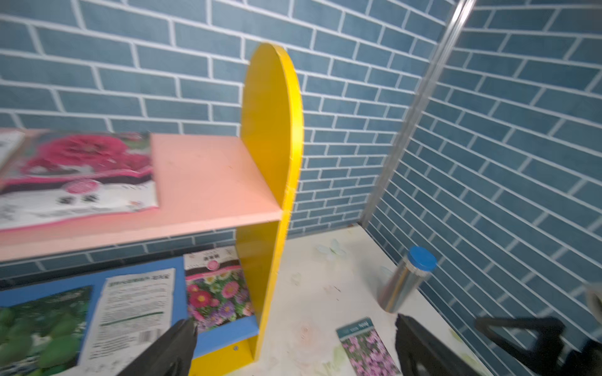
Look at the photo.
<question>What lateral correction lines the TCP up with the hollyhock bag @ (216, 285)?</question>
<answer>left 0.158 m</answer>
<question>How far forward of the tool tip is the hollyhock bag @ (216, 285), along the tool axis?</question>
<answer>0.250 m</answer>
